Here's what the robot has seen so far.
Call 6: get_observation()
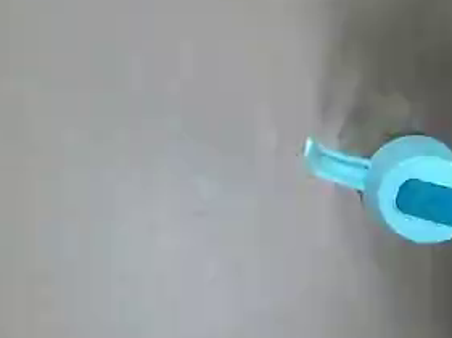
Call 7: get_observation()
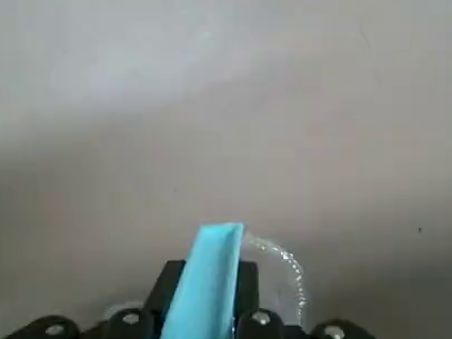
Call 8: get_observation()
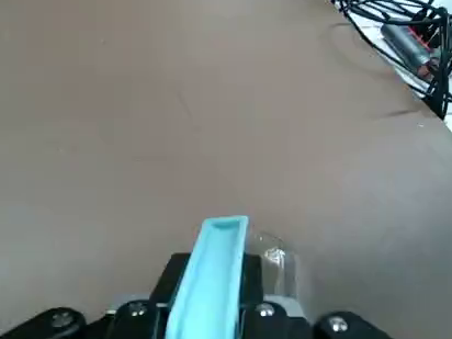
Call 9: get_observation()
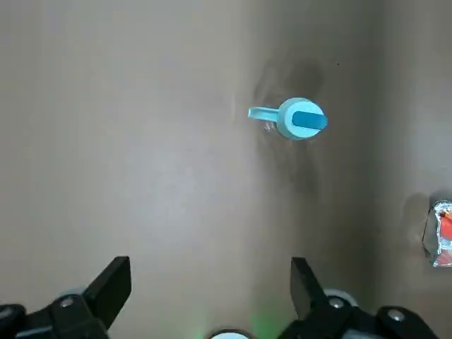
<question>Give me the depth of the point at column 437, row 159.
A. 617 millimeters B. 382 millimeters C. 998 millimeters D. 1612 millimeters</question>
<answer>A.</answer>
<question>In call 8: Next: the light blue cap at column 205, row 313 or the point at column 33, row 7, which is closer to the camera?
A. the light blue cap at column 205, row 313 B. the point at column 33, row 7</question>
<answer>A.</answer>
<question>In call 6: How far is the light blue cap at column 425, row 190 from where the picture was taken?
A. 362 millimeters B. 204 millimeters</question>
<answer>A.</answer>
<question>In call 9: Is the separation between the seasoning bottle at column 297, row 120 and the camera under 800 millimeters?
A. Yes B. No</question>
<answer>A.</answer>
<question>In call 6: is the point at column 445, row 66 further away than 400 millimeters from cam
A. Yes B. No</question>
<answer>A.</answer>
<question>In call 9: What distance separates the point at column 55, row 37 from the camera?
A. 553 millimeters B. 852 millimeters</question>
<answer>A.</answer>
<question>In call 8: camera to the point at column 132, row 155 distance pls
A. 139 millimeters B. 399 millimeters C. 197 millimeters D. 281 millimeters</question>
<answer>B.</answer>
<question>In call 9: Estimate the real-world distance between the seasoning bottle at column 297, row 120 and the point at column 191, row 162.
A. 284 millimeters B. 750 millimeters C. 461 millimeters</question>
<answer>A.</answer>
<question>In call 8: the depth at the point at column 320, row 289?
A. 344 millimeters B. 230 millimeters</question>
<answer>A.</answer>
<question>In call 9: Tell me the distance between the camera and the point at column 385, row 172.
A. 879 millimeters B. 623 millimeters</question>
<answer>B.</answer>
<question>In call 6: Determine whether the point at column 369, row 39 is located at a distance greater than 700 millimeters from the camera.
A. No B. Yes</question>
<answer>A.</answer>
